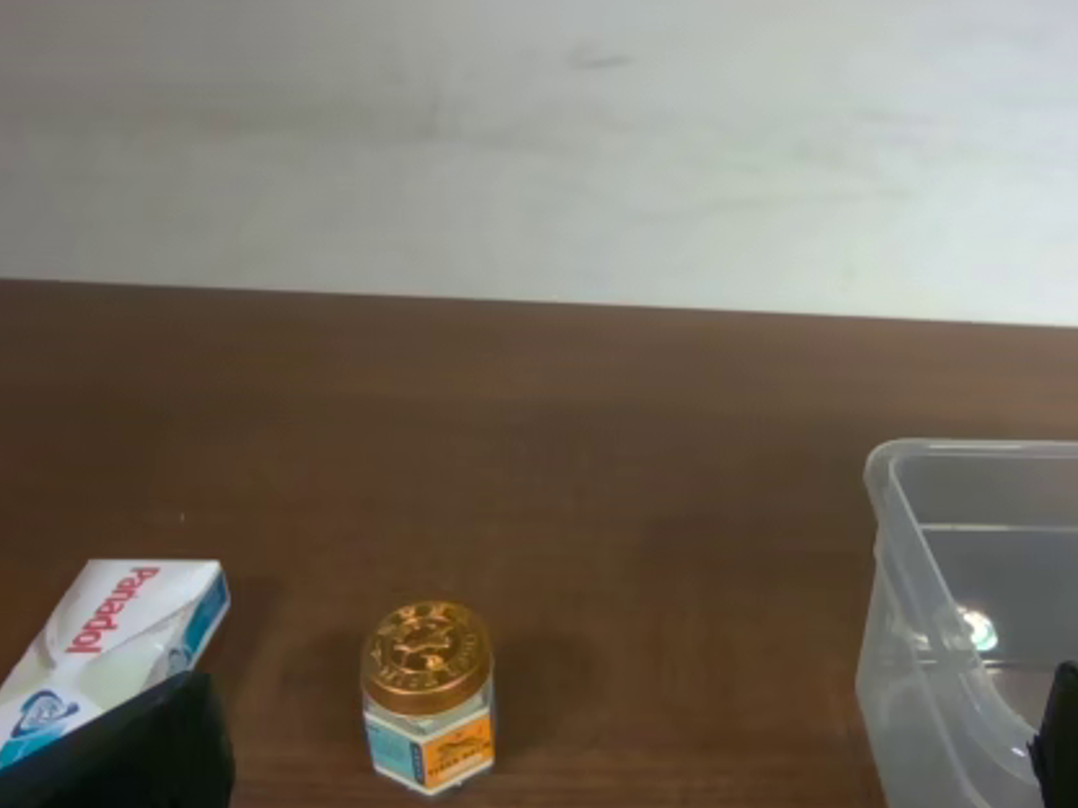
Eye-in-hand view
[request] How far would I have to move to get from the jar located at column 428, row 723 to the box located at column 125, row 635 in a straight line?
[1] 11.6 cm
[2] 7.5 cm
[reply] [1] 11.6 cm
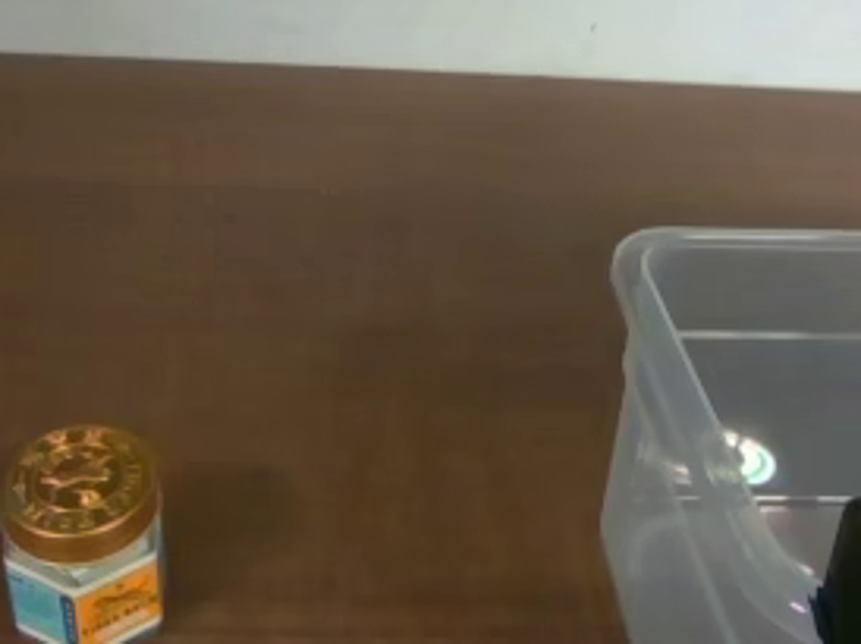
[request] How far would I have to move to get from the jar located at column 83, row 545 to the gold lid located at column 83, row 475 in a straight line?
[1] 1.9 cm
[2] 4.0 cm
[reply] [1] 1.9 cm
